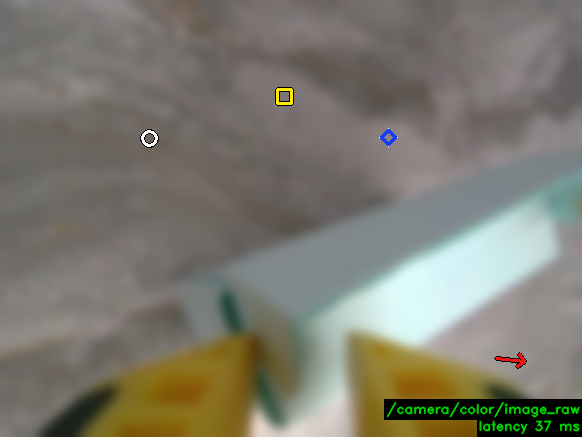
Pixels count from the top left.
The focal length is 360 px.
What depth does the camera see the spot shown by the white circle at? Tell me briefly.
The spot shown by the white circle sits 7.5 in from the camera.
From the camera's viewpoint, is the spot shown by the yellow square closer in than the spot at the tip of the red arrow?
Yes.
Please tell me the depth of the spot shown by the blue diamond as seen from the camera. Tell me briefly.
The spot shown by the blue diamond appears at a camera distance of 10.3 in.
